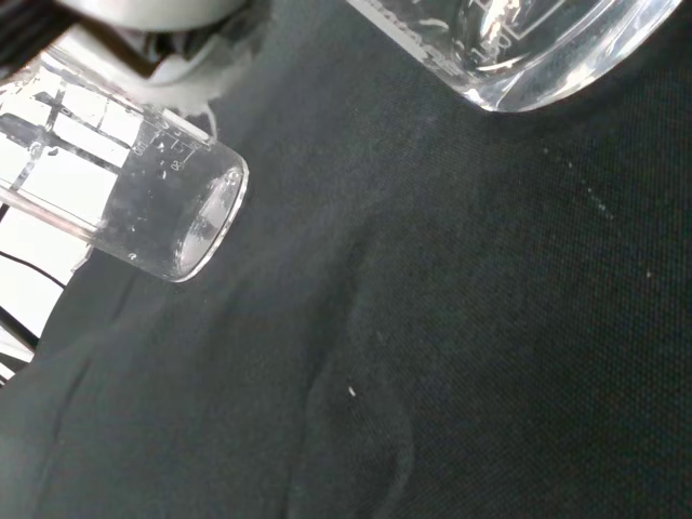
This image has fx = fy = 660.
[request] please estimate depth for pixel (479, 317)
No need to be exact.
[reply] Approx. 12 cm.
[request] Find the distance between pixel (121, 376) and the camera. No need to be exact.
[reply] Approx. 29 cm.
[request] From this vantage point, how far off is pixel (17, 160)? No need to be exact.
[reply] Approx. 23 cm.
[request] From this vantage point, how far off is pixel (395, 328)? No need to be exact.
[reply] Approx. 14 cm.
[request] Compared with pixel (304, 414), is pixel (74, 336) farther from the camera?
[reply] Yes.
